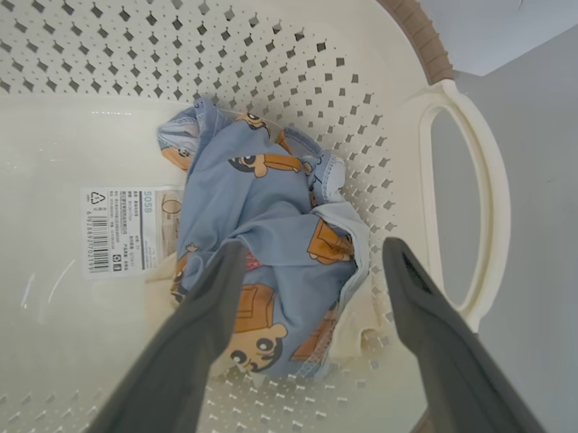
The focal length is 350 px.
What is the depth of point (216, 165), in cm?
19.5
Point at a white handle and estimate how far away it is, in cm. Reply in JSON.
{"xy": [487, 190], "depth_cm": 13.8}
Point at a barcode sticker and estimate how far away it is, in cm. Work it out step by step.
Pixel: (119, 228)
Endpoints: (130, 187), (130, 275)
Size in pixels = 275 - 187 = 88 px
Physical size ≈ 5.5 cm
Distance = focal length · physical size / size in pixels = 350 · 5.5 / 88 = 21.9 cm
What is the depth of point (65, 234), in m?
0.204
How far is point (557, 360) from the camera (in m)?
0.344
